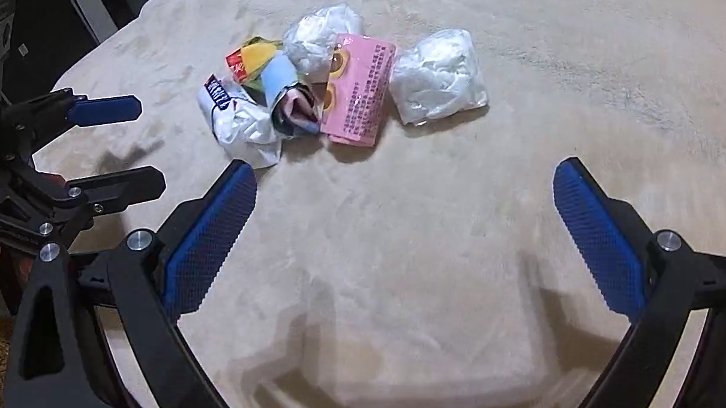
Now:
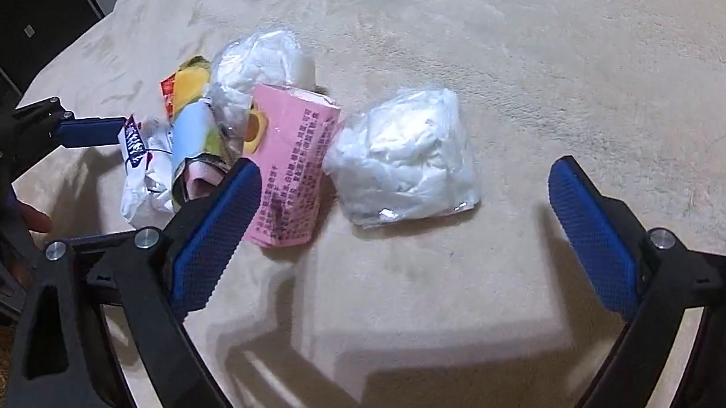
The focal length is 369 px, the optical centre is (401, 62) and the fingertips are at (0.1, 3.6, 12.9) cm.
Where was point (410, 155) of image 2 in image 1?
[447, 64]
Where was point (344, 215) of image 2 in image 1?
[398, 123]
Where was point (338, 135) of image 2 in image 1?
[397, 62]
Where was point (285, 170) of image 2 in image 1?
[365, 84]
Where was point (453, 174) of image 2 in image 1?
[473, 78]
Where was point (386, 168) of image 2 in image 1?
[433, 73]
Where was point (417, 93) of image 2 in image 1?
[446, 31]
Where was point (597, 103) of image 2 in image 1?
[556, 42]
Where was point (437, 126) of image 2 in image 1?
[461, 47]
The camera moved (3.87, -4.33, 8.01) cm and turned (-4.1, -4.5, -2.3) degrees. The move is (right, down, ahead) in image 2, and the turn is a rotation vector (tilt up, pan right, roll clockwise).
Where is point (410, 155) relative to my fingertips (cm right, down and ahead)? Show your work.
In image 1: (447, 64)
Lens distortion: small
Without the rotation = (447, 64) rotated by (4.1, 4.5, 2.3) degrees = (477, 40)
Parallax in y = 40 - 155 = -115 px
Pixels from centre = 40 - 62 = -22 px
Depth = (focal length * move down - pixels from centre * move ahead) / parallax = (369 * (-4.33) - (-22) * 8.01) / (-115) = (-1597.77 - (-176.22)) / (-115) = -1421.55 / (-115) = 12.4 cm
Right of the camera = (x - centre x) * depth / focal length = (410 - 401) * 12.4 / 369 = 0.3 cm
Down from the camera = (y - centre y) * depth / focal length = (155 - 62) * 12.4 / 369 = 3.1 cm
Offset = (right, down, depth) - fingertips = (0.3, 3.1, 12.4) - (0.1, 3.6, 12.9) = (0.2, -0.5, -0.5) cm
Between the fingers? yes
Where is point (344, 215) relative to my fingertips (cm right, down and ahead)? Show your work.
In image 1: (398, 123)
Lens distortion: too large to triangulate
Estimated depth ≈ 13.4 cm
Right of the camera ≈ -2.2 cm
Down from the camera ≈ 6.0 cm
Offset = (right, down, depth) - fingertips = (-2.2, 6.0, 13.4) - (0.1, 3.6, 12.9) = (-2.3, 2.4, 0.5) cm
Between the fingers? no
